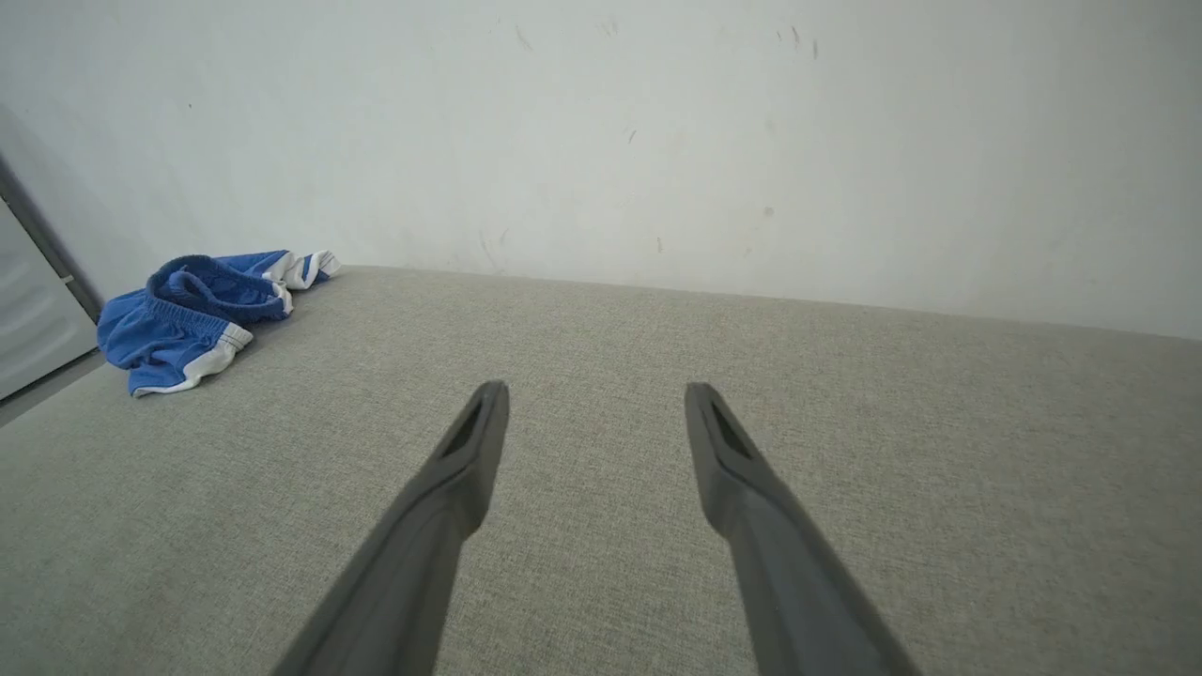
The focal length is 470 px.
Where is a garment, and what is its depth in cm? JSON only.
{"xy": [173, 334], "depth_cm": 38.2}
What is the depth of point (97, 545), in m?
0.258
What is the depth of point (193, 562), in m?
0.239
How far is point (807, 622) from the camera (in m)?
0.060
